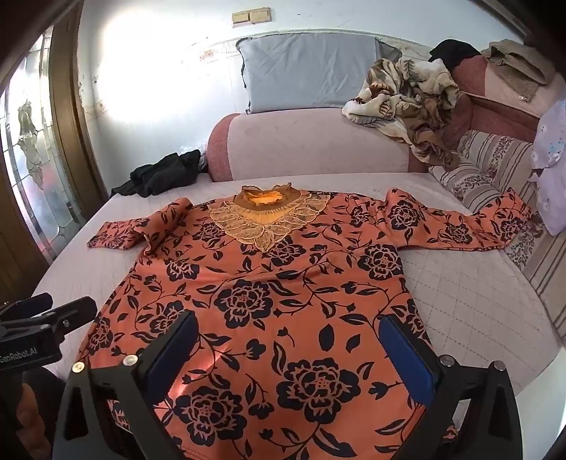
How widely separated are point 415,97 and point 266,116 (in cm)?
56.7

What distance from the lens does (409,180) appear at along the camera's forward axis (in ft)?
1.89

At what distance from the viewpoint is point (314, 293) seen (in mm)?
280

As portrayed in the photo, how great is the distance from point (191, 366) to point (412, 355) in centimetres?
22.5

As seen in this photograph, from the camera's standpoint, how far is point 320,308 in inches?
10.21

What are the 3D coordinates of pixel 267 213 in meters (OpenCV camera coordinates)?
(-0.042, -0.073, 0.459)

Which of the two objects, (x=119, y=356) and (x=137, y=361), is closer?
(x=137, y=361)

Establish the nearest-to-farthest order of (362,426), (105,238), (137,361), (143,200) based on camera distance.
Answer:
(137,361) → (362,426) → (105,238) → (143,200)

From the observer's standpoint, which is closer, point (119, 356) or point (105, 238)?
point (119, 356)

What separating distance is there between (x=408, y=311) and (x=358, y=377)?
102 mm

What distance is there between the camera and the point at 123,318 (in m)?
0.25

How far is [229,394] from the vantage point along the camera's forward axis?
178 mm

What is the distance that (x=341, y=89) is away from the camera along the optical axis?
0.63 meters

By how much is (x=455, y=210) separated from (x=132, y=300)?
0.71 meters

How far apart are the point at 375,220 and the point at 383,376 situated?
0.958 feet

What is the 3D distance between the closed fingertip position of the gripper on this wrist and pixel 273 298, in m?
0.15

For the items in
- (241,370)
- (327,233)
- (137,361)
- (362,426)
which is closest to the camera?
(137,361)

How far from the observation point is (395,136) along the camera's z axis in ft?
1.92

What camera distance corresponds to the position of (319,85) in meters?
0.63

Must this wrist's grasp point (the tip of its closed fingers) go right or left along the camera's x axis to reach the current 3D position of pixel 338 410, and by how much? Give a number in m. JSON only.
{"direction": "right", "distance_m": 0.048}

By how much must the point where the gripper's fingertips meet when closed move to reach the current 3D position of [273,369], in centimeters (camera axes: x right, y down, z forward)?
(-1.5, 8.9, 7.0)

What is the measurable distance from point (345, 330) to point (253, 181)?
55.6cm

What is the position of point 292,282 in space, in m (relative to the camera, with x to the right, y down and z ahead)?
(0.008, 0.047, 0.293)

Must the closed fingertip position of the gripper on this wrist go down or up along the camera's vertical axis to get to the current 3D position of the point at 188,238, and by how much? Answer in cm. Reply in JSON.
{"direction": "up", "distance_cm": 5.7}

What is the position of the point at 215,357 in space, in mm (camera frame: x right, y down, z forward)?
(-80, 123, 211)

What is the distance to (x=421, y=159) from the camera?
607mm
